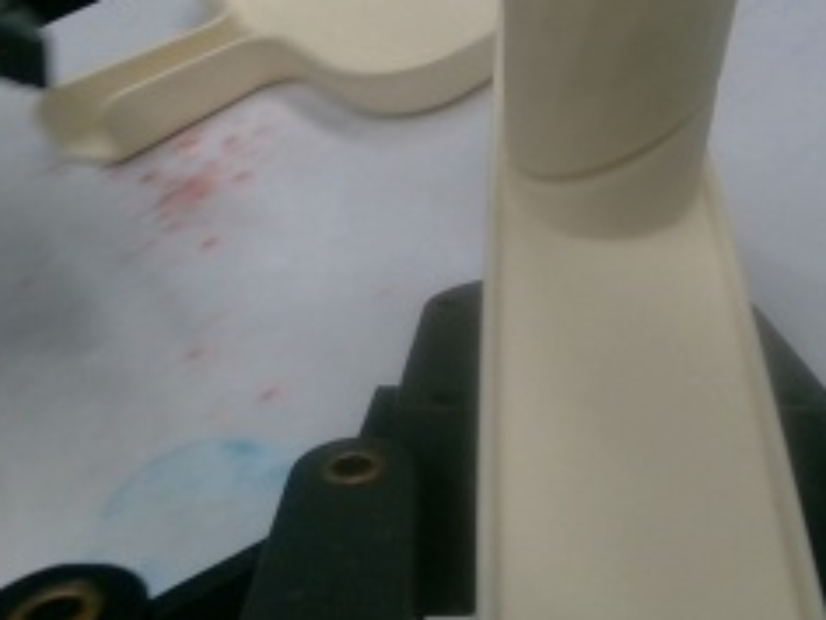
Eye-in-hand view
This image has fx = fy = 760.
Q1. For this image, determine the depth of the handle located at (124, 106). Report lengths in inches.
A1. ~10.4 in

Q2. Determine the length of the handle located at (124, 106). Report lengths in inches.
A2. ~3.4 in

